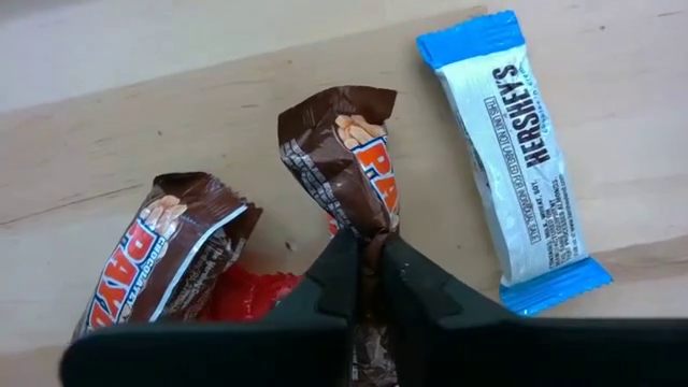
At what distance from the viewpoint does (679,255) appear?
0.377 ft

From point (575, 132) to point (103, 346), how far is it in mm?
132

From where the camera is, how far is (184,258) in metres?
0.09

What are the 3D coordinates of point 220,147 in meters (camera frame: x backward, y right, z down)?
(-0.120, -0.042, -0.015)

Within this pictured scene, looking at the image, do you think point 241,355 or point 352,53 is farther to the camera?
point 352,53

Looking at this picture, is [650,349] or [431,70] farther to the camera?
[431,70]

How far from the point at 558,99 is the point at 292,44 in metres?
0.09

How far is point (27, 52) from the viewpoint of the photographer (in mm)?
121

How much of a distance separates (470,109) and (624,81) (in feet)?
0.18

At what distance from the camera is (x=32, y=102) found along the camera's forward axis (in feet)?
0.40

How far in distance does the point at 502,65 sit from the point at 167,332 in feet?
0.36

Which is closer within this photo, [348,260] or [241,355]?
[241,355]

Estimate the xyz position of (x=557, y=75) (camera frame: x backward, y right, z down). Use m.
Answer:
(-0.112, 0.070, -0.037)

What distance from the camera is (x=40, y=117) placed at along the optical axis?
0.404 ft

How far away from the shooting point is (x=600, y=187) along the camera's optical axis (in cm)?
11.4

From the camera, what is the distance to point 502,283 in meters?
0.11

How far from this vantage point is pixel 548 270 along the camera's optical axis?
10.7 centimetres

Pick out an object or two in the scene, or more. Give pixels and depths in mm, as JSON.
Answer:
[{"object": "blue-and-white bar", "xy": [514, 161], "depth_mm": 102}, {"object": "bench", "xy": [128, 140], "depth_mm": 122}, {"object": "brown-wrapped candy", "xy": [346, 171], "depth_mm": 94}]
